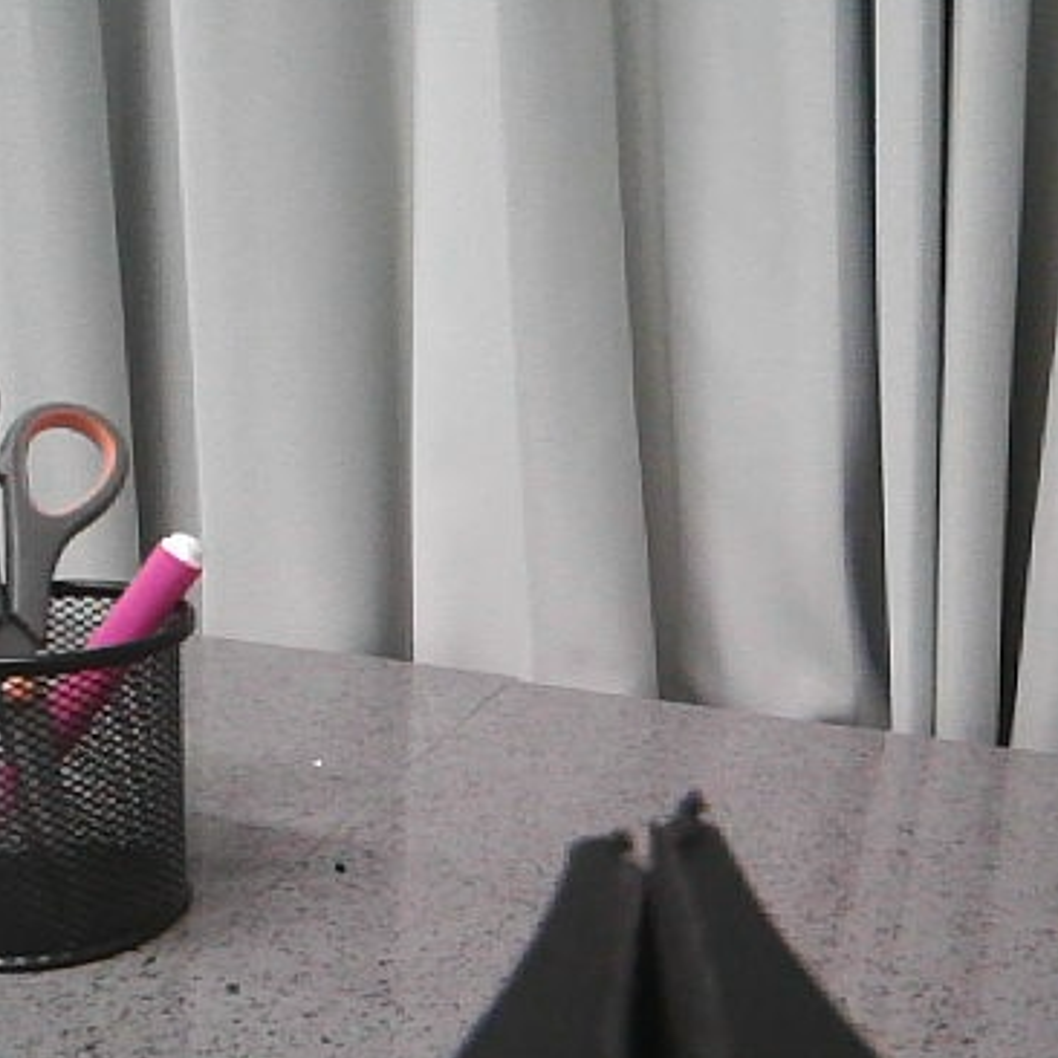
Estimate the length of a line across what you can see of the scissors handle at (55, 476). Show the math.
Physical span ≈ 6.7 cm
Edge pixels: (5, 575), (89, 410)
Span in pixels = √((89 - 5)² + (575 - 410)²) = 185 px
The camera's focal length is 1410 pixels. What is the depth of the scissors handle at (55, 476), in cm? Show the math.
Depth = focal length × physical span / span in pixels = 1410 × 6.7 / 185 = 51.1 cm
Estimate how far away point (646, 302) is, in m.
0.690
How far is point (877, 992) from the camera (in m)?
0.437
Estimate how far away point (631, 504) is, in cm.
69.5
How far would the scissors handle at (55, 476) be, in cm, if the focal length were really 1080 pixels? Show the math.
Depth = focal length × physical span / span in pixels = 1080 × 6.7 / 185 = 39.1 cm
